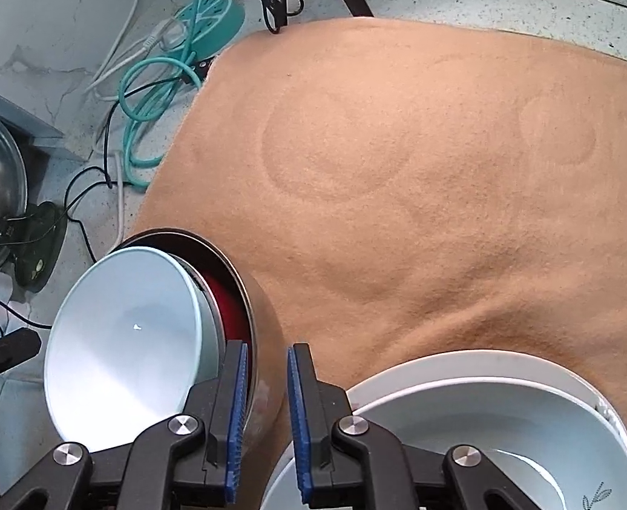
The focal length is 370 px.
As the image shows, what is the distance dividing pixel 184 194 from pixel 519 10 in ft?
1.166

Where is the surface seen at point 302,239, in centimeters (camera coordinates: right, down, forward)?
(-0.7, -1.0, 23.5)

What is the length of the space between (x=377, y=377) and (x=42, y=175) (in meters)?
0.611

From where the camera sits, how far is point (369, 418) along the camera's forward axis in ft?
0.466

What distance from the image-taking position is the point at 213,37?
1.236 ft

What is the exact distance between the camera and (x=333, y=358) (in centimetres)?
20.5

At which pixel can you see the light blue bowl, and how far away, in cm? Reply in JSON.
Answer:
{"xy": [129, 341], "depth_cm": 15.3}

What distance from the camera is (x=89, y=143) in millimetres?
433

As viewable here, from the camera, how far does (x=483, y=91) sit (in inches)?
8.48

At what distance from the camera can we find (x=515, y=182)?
0.192 m

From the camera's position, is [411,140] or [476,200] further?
[411,140]

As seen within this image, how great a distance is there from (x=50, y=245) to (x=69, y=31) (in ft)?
0.974

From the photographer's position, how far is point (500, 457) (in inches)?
5.77

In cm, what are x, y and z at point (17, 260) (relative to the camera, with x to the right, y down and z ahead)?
(-43.1, 0.7, 42.4)

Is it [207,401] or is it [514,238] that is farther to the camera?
[514,238]

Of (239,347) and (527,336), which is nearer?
(239,347)

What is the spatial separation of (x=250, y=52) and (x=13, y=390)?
0.528 m

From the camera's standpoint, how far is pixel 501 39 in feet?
0.723
